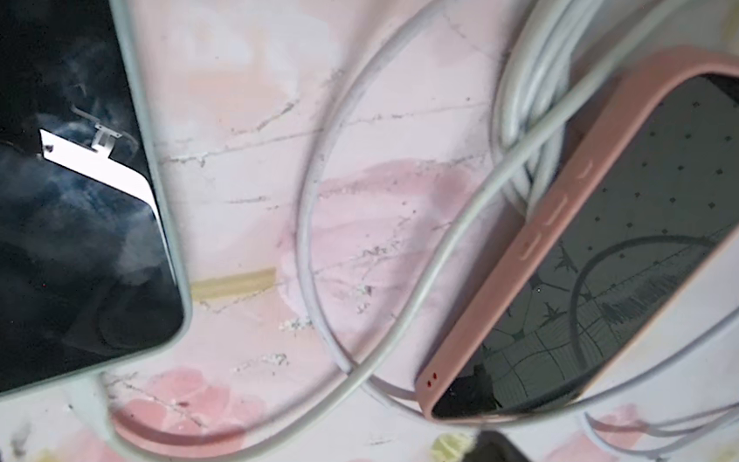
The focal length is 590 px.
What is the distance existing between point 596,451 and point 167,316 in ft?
0.830

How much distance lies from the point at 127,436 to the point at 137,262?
0.256 feet

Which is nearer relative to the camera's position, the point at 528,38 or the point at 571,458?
the point at 528,38

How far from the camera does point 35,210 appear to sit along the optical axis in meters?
0.126

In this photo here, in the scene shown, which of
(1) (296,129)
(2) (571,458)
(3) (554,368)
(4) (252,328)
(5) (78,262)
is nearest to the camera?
(5) (78,262)

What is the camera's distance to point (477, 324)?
21.3 cm

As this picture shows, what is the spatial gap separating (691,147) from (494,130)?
0.049 meters

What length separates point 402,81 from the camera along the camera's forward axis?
0.549ft

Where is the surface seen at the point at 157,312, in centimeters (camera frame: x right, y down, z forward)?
(-5.9, 2.1, 15.8)

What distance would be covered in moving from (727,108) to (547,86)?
0.043 m

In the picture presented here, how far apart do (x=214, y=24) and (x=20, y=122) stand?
0.050 metres

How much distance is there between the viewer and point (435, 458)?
28.2 centimetres

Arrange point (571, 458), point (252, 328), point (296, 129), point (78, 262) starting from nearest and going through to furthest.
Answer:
point (78, 262)
point (296, 129)
point (252, 328)
point (571, 458)

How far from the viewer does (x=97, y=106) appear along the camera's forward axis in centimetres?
11.9

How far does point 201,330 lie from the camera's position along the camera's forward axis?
0.606ft

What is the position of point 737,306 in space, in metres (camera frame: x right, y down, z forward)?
(0.151, 0.026, 0.302)

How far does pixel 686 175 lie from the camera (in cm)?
19.0

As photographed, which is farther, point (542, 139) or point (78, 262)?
point (542, 139)

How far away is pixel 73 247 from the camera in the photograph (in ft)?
0.445

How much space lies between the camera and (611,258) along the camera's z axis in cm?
20.7

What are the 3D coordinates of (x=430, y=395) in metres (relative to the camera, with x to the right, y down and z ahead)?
(0.019, 0.054, 0.236)

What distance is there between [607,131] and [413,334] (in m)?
0.096

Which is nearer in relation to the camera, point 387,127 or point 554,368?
point 387,127
